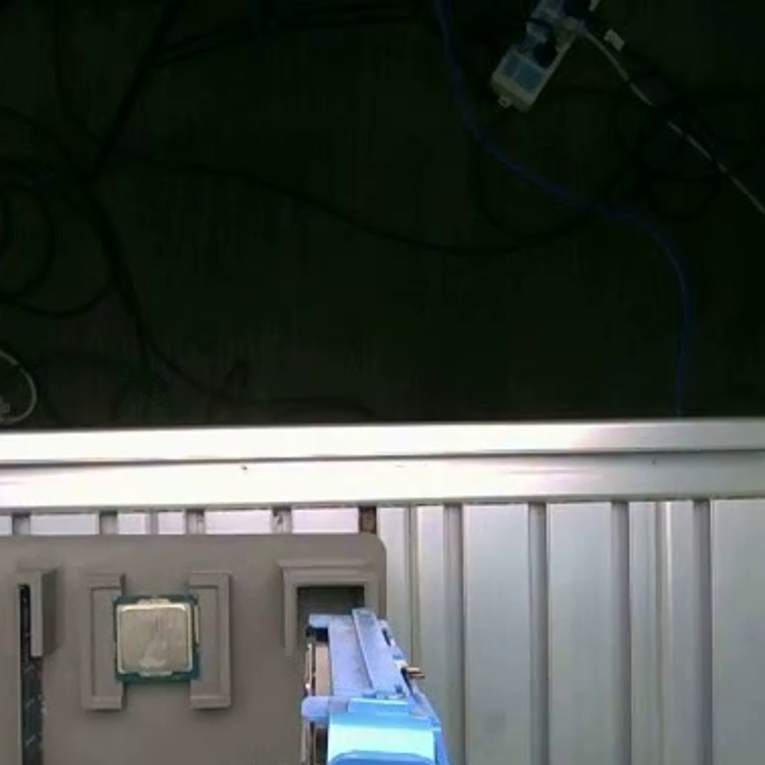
Q: To pick up the processor chip at (156, 638), how wide is it across? (Unit: millimetres) Just the number.
A: 35
Q: From where this photo was taken, how far away is the grey parts holder at (65, 763)? (Unit: millimetres) Just the number.
A: 358
